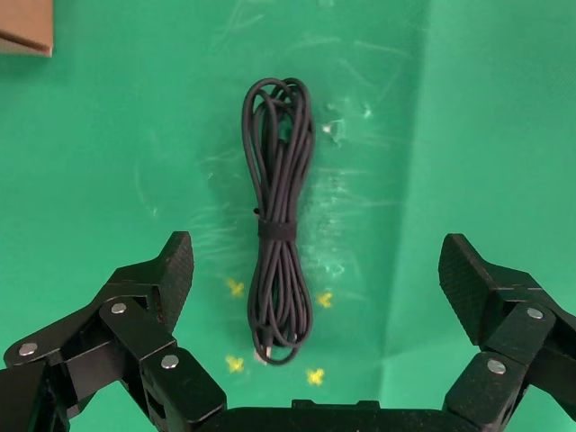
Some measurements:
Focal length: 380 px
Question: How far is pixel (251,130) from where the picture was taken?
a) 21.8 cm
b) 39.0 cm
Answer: a

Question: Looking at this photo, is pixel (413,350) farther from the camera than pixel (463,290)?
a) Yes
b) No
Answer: a

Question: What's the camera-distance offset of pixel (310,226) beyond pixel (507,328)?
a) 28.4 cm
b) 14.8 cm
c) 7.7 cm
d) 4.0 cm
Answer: b

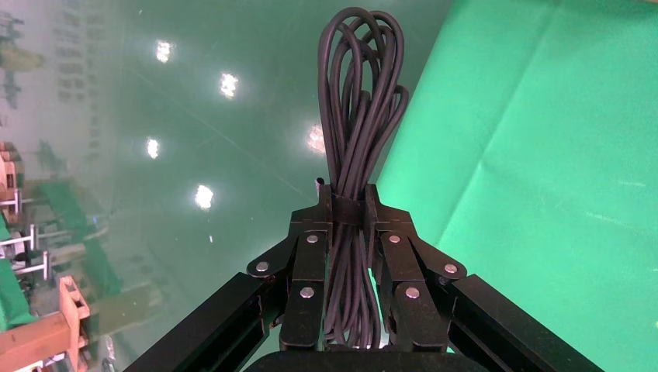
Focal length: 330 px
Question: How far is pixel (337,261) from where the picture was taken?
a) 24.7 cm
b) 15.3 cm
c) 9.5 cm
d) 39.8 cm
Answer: b

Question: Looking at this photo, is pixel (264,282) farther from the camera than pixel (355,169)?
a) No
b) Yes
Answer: a

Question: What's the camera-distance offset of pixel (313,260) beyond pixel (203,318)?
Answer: 2.1 cm.

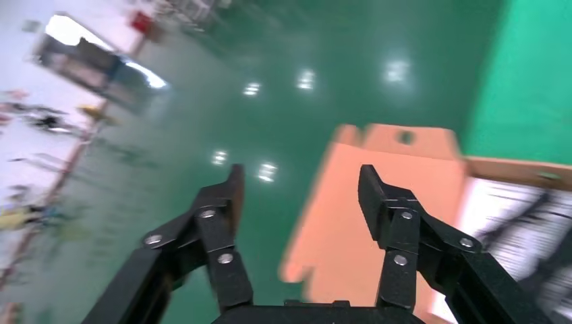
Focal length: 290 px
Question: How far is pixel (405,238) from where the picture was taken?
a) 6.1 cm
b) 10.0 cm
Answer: b

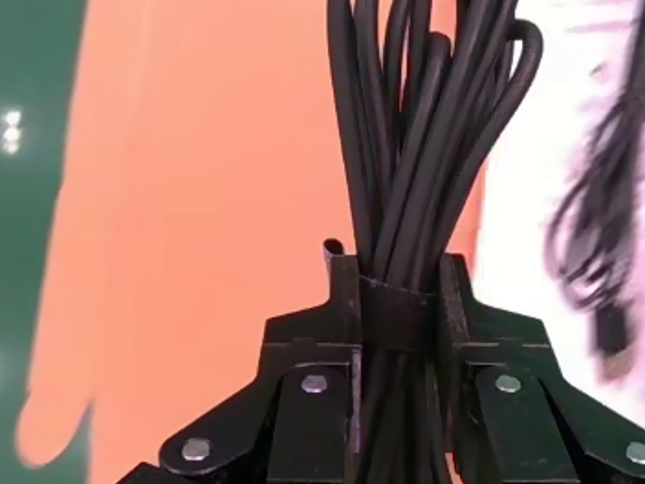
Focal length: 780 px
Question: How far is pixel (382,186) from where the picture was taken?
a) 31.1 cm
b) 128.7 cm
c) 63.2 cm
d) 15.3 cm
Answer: d

